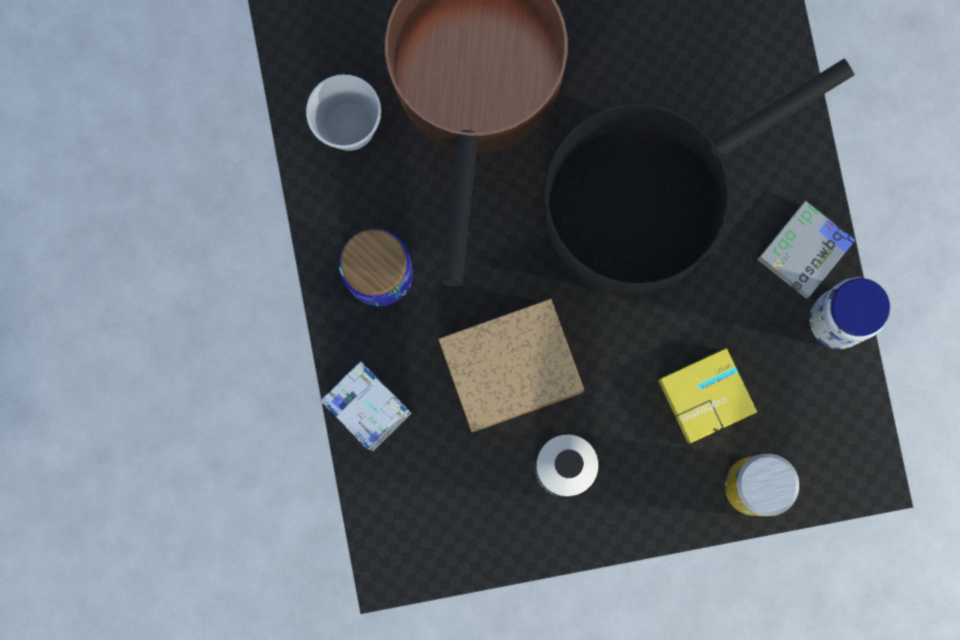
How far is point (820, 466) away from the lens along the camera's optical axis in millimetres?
2115

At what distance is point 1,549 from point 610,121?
4.661 feet

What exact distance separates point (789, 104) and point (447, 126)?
39.4cm

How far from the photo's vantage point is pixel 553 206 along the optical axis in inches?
84.48

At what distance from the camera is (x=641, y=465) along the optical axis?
211.9 centimetres

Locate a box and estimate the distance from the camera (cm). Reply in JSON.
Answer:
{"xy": [511, 365], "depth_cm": 207.7}

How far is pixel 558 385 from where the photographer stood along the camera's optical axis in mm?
2074

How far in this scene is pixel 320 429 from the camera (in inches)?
119.00

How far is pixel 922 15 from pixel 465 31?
3.880ft

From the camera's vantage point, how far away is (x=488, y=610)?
117.69 inches

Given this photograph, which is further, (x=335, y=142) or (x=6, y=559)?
(x=6, y=559)

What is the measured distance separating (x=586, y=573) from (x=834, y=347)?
0.982 m

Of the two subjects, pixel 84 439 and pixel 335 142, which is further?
pixel 84 439

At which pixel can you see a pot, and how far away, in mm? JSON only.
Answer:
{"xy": [474, 84], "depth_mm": 2162}

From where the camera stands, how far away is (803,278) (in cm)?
211.0

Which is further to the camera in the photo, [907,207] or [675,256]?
[907,207]

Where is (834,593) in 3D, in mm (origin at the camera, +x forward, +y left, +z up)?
(2983, -563, -435)

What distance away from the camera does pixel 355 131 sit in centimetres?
215.8

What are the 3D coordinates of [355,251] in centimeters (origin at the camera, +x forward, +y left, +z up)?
(204.8, 13.6, 7.5)
